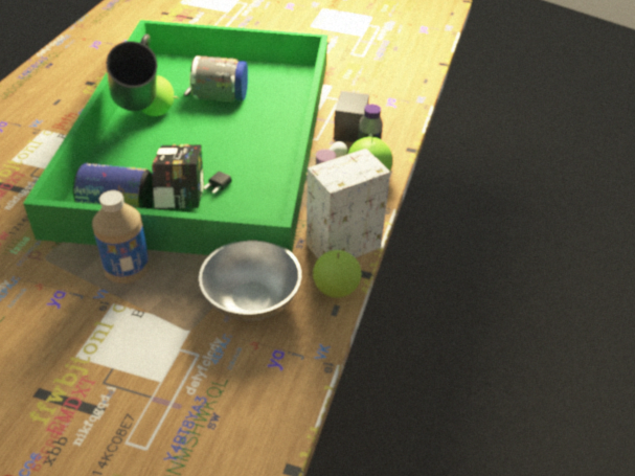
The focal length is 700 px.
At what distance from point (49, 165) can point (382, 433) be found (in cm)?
106.0

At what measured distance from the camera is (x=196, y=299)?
1021mm

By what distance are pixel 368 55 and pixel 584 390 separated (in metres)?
1.058

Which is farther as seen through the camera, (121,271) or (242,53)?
(242,53)

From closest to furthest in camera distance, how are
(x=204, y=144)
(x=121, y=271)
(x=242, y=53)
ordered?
(x=121, y=271)
(x=204, y=144)
(x=242, y=53)

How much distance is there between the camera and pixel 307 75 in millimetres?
1474

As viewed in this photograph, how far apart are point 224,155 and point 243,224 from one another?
0.897ft

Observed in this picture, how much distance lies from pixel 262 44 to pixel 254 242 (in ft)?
1.984

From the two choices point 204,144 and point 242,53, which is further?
point 242,53

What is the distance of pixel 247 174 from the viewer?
1.229m

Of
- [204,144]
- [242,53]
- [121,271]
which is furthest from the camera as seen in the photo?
[242,53]

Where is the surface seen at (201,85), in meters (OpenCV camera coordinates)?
(-0.222, -0.292, 1.342)

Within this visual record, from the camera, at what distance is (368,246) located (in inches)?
42.88

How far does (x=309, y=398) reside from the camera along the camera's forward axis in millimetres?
906

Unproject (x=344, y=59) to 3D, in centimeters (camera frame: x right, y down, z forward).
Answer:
(6.0, -39.4, 153.5)

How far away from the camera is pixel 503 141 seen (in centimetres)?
268.2

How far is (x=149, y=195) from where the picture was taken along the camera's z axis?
1133 mm

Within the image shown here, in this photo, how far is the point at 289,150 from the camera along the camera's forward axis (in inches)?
50.52

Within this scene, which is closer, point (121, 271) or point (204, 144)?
point (121, 271)

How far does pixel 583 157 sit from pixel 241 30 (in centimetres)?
164.7

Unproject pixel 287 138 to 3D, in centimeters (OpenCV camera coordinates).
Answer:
(-5.7, -18.6, 130.9)

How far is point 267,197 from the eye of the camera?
46.69 inches

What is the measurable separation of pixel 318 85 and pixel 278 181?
8.90 inches
